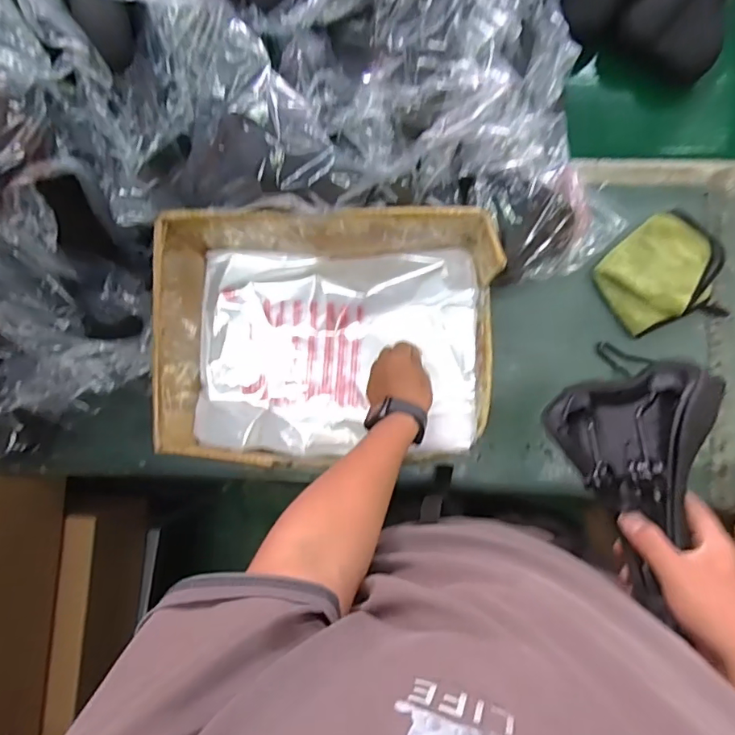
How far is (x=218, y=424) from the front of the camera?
2.376ft

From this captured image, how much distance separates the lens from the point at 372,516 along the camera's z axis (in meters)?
0.49

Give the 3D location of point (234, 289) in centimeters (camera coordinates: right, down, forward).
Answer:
(-19.4, -11.4, 74.1)

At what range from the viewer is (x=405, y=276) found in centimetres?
74.2

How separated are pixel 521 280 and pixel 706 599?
503 mm

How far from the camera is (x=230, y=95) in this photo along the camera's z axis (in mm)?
511

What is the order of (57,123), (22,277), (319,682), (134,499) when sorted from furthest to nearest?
(134,499) → (22,277) → (57,123) → (319,682)

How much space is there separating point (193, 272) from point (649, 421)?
0.59 m

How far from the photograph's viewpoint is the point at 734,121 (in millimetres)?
1089

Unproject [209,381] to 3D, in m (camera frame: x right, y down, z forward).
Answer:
(-0.229, 0.021, 0.737)

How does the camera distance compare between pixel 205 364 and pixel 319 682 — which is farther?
pixel 205 364

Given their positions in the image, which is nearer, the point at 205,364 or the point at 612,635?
the point at 612,635

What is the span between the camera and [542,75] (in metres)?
0.71

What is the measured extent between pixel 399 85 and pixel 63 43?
13.32 inches

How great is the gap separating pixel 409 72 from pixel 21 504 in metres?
0.86

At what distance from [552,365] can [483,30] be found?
1.534 feet

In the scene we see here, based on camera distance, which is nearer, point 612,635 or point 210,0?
point 612,635

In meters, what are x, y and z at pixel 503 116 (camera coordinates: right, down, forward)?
(0.193, -0.358, 0.722)

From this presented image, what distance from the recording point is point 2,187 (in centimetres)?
52.3

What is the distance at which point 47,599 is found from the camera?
34.81 inches

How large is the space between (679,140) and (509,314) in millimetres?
776

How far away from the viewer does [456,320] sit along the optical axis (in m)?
0.74

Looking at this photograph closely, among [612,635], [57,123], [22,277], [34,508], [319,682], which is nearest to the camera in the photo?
[319,682]
